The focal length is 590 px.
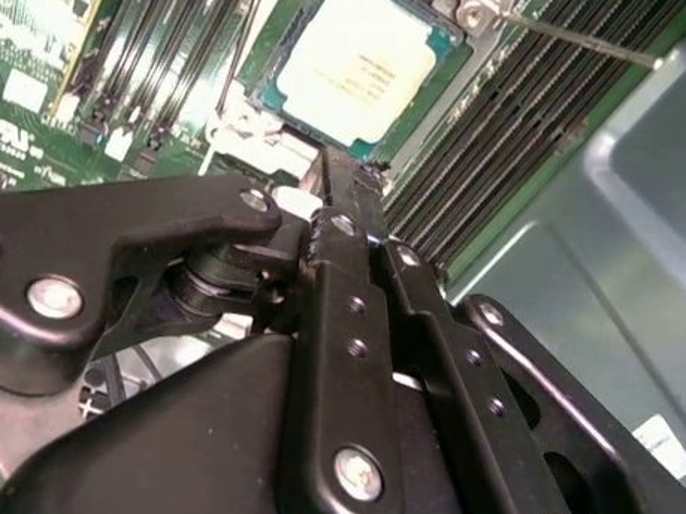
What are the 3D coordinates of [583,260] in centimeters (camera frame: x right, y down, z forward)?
(8.0, 0.1, 20.5)

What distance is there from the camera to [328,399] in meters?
0.072

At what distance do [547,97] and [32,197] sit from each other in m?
0.184

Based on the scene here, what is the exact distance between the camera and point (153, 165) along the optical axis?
0.218m

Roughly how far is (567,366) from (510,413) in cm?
11.3

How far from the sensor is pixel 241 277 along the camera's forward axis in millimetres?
109

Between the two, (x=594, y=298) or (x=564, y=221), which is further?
(x=564, y=221)

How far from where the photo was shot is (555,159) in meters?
0.228

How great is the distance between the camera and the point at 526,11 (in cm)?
19.6

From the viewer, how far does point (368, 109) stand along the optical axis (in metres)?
0.203

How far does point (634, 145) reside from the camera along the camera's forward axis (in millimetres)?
213

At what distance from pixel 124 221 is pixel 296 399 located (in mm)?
37

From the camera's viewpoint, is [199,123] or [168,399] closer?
[168,399]

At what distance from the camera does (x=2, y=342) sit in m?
0.061

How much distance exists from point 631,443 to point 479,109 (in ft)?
0.450

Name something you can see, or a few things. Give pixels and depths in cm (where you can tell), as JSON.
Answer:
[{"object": "thin metal locking lever", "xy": [576, 39]}, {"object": "cpu", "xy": [363, 60], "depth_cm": 19.3}]

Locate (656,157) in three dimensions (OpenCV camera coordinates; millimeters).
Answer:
(104, -33, 202)

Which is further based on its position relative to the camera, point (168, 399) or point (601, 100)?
point (601, 100)
